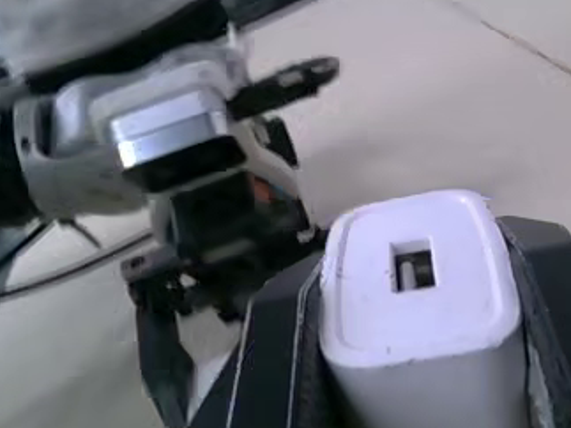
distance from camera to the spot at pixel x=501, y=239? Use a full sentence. In this image, the depth of the spot at pixel x=501, y=239 is roughly 7.9 cm.
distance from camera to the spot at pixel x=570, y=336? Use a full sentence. In this image, the depth of the spot at pixel x=570, y=336 is roughly 6.3 cm.
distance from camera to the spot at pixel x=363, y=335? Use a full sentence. In this image, the depth of the spot at pixel x=363, y=335 is roughly 7.3 cm.
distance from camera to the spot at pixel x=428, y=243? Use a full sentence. In this image, the depth of the spot at pixel x=428, y=243 is roughly 8.2 cm.
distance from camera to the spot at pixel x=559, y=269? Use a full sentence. In this image, the depth of the spot at pixel x=559, y=269 is roughly 7.2 cm.
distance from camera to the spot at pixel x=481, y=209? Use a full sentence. In this image, the depth of the spot at pixel x=481, y=209 is roughly 8.3 cm.
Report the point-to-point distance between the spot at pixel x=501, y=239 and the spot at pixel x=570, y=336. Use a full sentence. The spot at pixel x=570, y=336 lies at a distance from the spot at pixel x=501, y=239 of about 1.8 cm.
